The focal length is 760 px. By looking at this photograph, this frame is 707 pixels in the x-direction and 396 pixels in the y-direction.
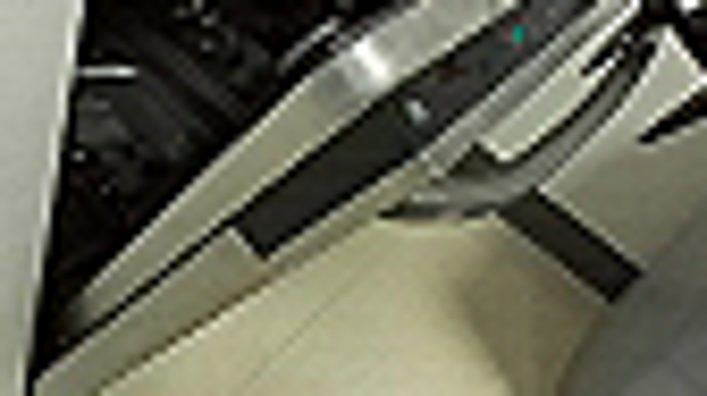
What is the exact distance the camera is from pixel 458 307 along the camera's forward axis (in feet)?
4.826

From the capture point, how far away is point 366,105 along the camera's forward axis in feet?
1.208

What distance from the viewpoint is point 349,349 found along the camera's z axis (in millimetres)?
1298

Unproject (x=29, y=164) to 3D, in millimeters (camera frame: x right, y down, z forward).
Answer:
(-206, -21, 491)

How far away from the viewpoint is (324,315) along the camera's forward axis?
4.363 feet

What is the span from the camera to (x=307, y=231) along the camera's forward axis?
41.9 cm

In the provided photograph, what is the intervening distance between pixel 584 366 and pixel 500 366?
15.3cm

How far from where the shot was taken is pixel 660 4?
2.170 feet

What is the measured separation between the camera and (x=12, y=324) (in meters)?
0.638

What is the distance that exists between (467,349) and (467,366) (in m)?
0.039

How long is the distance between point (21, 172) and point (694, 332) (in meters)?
0.867

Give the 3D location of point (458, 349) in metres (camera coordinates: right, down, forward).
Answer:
(0.195, 0.281, 1.394)

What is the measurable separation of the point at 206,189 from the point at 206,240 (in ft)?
0.108

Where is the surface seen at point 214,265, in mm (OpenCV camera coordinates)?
(-82, 40, 451)

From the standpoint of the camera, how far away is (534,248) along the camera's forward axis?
1687mm

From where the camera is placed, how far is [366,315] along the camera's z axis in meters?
1.366
